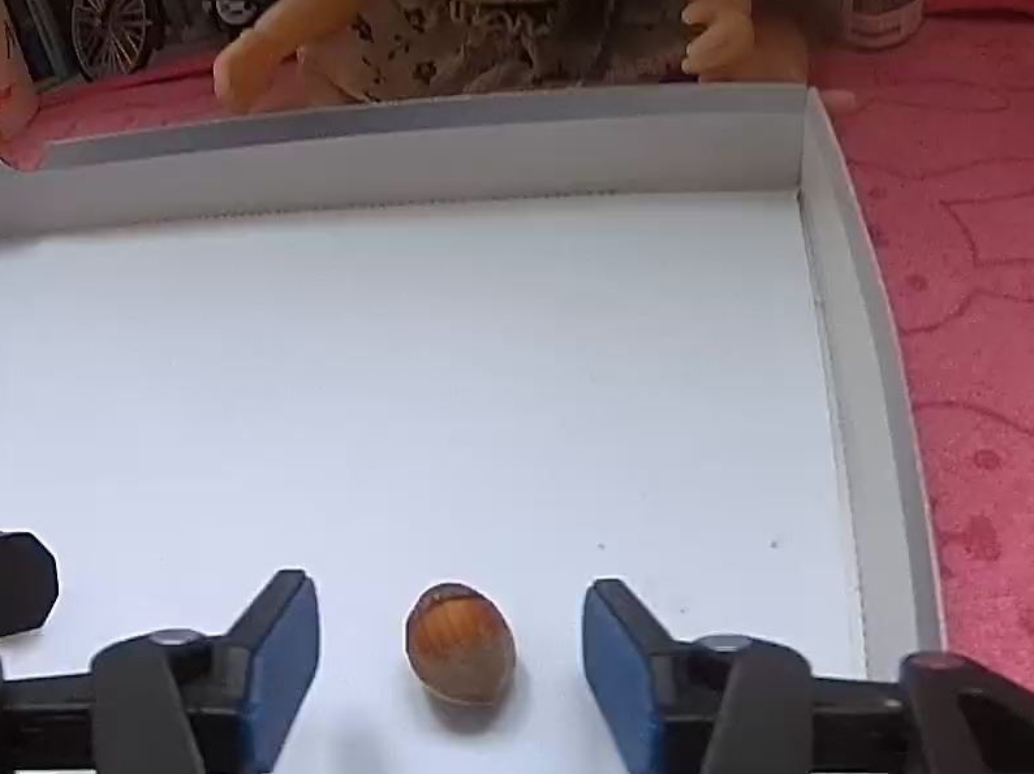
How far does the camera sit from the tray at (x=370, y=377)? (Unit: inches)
9.7 in
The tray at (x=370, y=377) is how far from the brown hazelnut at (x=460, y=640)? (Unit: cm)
9.2 cm
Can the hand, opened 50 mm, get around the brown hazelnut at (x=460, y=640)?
Yes
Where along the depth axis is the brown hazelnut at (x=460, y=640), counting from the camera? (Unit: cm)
17.0 cm
